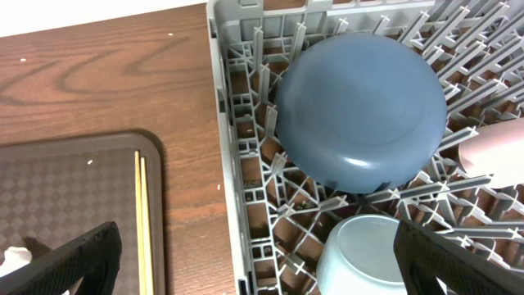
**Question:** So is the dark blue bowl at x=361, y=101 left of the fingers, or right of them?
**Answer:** Right.

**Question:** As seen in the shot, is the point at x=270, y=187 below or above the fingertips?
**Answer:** Above.

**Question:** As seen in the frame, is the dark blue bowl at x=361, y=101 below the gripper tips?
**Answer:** No.

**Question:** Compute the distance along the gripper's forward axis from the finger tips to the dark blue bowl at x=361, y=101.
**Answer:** ~20.4 centimeters.

